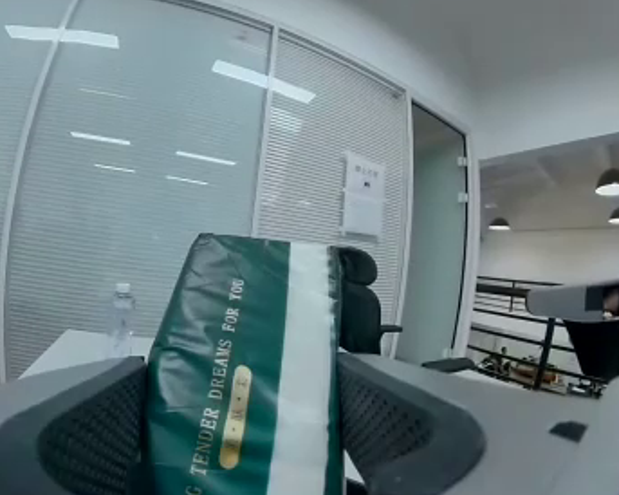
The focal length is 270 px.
**Report the depth value at the spot at (49,167).
(A) 516 millimetres
(B) 747 millimetres**
B

**I need to know: is the spot at (94,6) over 400 millimetres from the camera?
(A) Yes
(B) No**
A

**How far away does the spot at (271,257) sit from the point where this was shot?
(A) 51 millimetres
(B) 233 millimetres
(C) 109 millimetres
(D) 496 millimetres**
C

**Which one is more in the foreground, the spot at (443,250) or the spot at (98,109)?
(A) the spot at (98,109)
(B) the spot at (443,250)**
A

**Which is nearer to us in this shot, the spot at (424,132) or the spot at (82,18)?
(A) the spot at (82,18)
(B) the spot at (424,132)**
A

